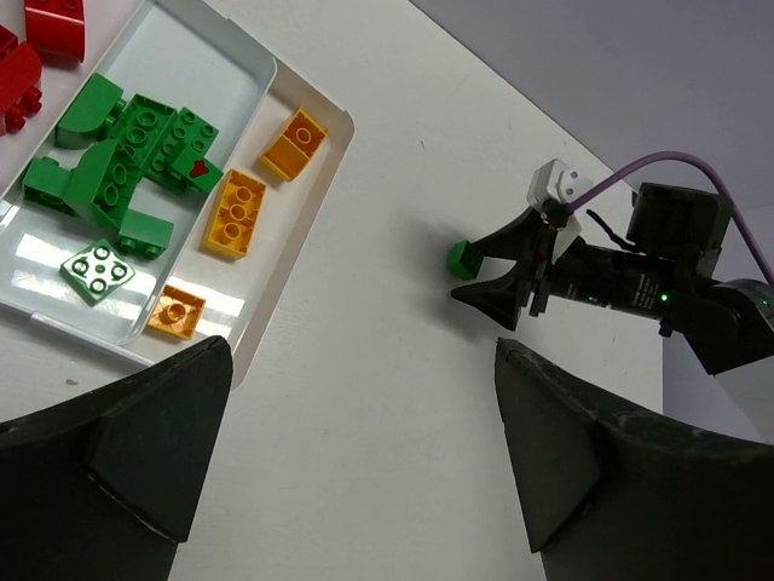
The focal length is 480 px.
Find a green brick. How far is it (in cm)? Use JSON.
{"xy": [98, 271], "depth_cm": 31.1}
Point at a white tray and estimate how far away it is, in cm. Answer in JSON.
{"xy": [182, 55], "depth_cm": 38.2}
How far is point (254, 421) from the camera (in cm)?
38.3
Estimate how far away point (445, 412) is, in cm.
50.6
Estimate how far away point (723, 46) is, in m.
0.54
